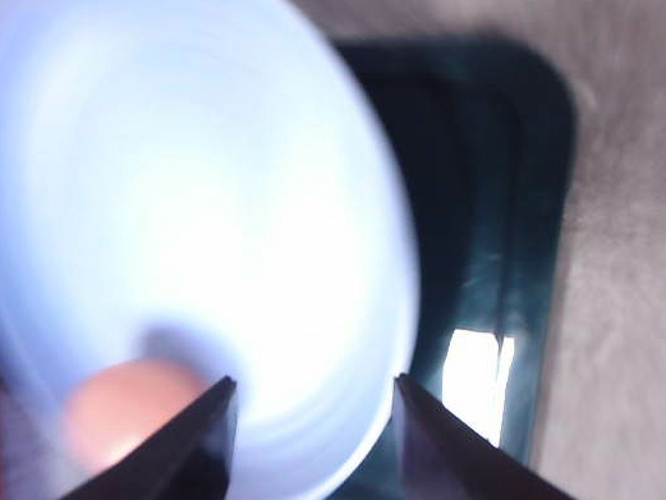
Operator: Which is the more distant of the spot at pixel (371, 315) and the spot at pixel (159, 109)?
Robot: The spot at pixel (159, 109).
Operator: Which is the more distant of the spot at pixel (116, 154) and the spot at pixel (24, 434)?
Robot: The spot at pixel (24, 434).
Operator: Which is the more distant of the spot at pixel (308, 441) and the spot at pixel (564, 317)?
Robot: The spot at pixel (308, 441).
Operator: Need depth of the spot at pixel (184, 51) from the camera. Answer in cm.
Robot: Approximately 18.2 cm.
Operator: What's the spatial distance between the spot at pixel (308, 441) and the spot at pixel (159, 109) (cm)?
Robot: Approximately 12.4 cm.
